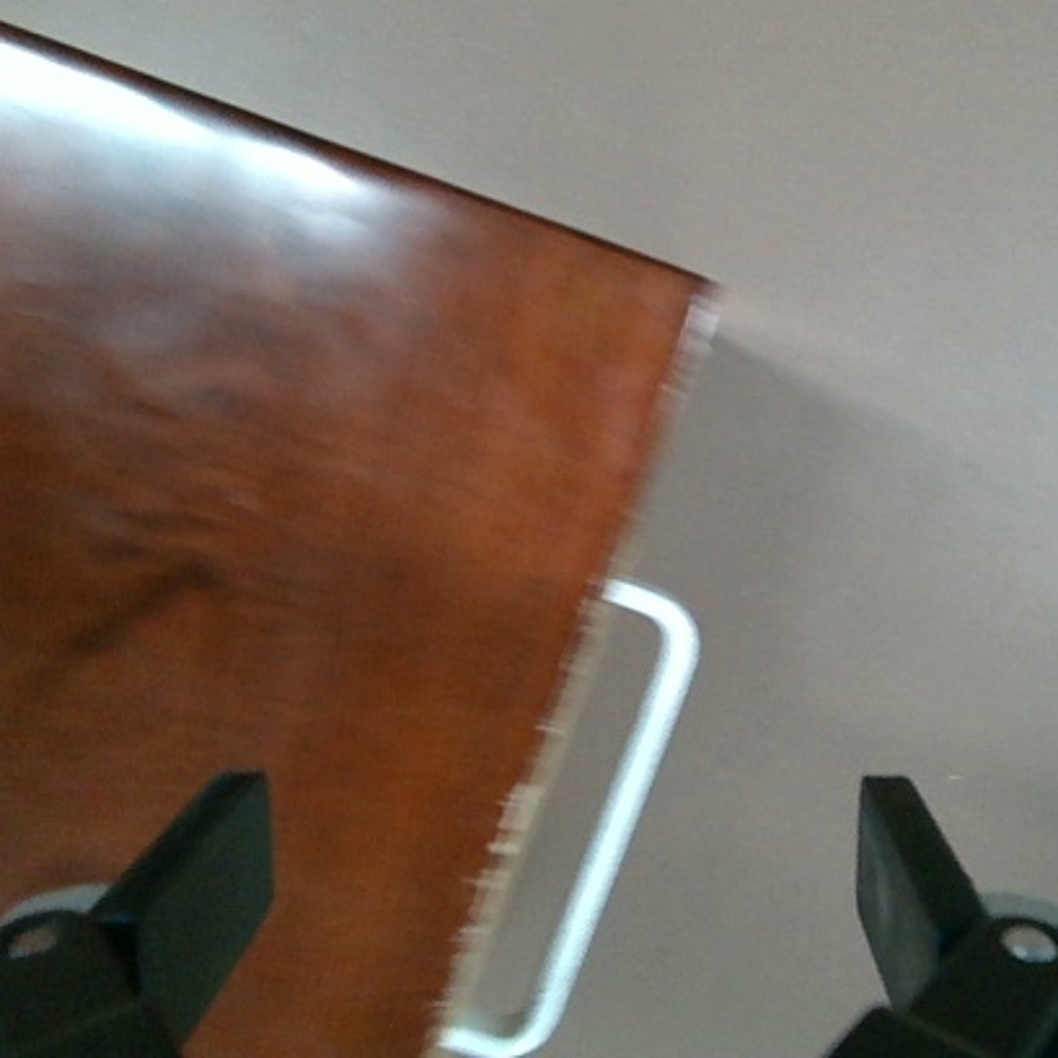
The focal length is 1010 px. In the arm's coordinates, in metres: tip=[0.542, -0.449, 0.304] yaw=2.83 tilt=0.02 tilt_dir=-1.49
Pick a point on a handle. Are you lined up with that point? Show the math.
Handle: pixel (632, 800)
Where the gripper would land: (591, 660)
Offset right in the picture ~ 0.008 m
Offset up in the picture ~ -0.129 m
Picture right, in the arm's axes = (cos(yaw), sin(yaw)) = (cos(2.83), sin(2.83)) = (-0.952, 0.307)
Picture up, in the arm's axes = (-sin(yaw), cos(yaw)) = (-0.307, -0.952)
Move = offset right * picture right + offset up * picture up = 0.008 * (-0.952, 0.307) + (-0.129) * (-0.307, -0.952) = (0.032, 0.125) m
New position = tip + move = (0.542, -0.449) + (0.032, 0.125) = (0.574, -0.324) m
Distance to move = sqrt(0.032**2 + 0.125**2) = 0.129 m
Lined up (within 0.02 m)? 0.129 >= 0.02, so no
